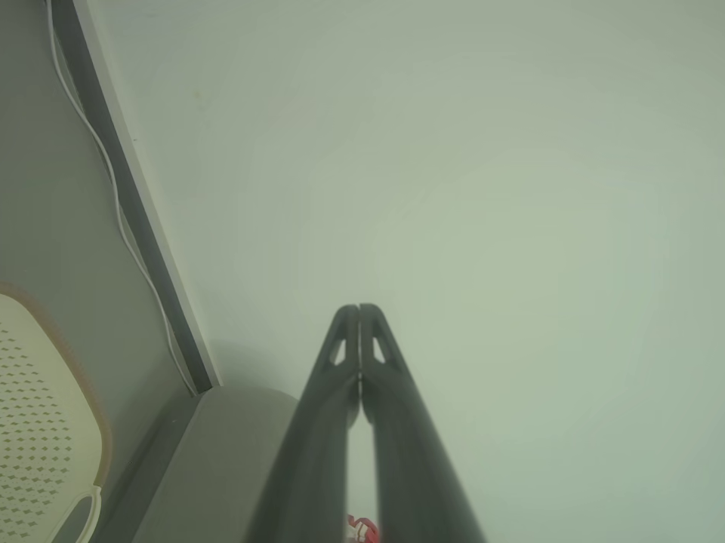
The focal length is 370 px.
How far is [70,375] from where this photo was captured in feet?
1.382

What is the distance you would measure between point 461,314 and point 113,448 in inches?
29.24

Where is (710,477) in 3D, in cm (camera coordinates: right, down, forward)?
(99.7, 59.1, 96.8)

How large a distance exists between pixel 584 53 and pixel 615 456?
3.245 ft

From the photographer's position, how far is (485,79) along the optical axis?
0.611 m

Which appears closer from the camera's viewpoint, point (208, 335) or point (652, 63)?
point (652, 63)

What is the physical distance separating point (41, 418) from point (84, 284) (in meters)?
0.264

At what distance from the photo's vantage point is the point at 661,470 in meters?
0.969

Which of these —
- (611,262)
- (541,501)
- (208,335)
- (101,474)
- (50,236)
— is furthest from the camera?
(541,501)

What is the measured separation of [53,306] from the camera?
570 mm

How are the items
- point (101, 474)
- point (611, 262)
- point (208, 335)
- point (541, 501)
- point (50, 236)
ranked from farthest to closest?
point (541, 501), point (208, 335), point (611, 262), point (50, 236), point (101, 474)

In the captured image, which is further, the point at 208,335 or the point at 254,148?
the point at 208,335

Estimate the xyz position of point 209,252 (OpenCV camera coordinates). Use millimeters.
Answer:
(-326, -41, 796)

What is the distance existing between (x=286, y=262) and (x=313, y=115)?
299 mm

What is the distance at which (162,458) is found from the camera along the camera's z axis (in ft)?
2.190

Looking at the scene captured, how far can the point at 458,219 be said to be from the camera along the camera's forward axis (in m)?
0.724

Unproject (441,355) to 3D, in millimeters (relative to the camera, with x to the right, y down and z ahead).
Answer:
(191, 202, 878)

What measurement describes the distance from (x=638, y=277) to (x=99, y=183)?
42.65 inches

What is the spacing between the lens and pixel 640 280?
752 mm

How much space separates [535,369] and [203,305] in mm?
801

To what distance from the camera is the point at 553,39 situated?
580mm

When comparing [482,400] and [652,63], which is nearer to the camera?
[652,63]

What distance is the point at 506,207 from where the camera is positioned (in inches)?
27.80
